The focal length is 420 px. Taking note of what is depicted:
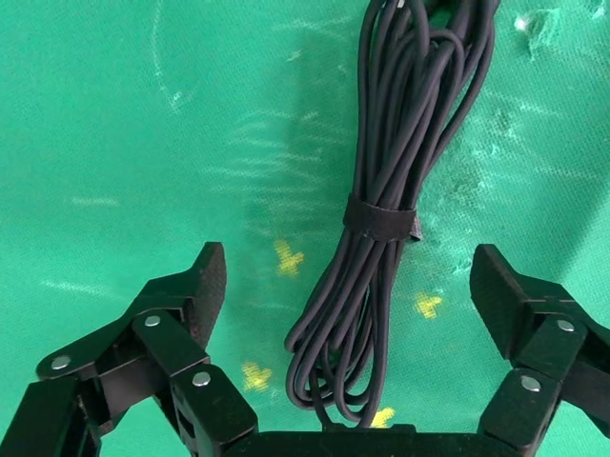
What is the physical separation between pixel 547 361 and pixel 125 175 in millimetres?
161

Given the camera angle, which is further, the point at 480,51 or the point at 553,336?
the point at 480,51

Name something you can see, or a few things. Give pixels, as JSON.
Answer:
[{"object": "black tie", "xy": [381, 217]}, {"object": "cable", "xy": [387, 181]}]

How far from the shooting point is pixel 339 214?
0.17m

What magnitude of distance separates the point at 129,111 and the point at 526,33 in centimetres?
15.3

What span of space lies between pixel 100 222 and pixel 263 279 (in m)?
0.07

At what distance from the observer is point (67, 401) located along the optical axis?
86mm

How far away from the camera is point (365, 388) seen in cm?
17.5

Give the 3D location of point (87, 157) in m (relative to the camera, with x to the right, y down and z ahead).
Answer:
(-0.088, -0.029, 0.172)

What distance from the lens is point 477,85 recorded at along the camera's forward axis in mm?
145

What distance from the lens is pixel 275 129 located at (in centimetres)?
16.4

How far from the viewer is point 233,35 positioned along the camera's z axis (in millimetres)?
156

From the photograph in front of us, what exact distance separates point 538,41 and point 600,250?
88 millimetres

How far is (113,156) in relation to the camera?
0.563 ft

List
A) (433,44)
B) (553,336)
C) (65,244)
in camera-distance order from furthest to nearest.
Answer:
(65,244), (433,44), (553,336)

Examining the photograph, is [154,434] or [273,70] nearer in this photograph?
[273,70]

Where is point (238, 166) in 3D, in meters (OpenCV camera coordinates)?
(-0.026, -0.025, 0.169)

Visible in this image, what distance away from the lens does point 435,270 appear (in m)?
0.17
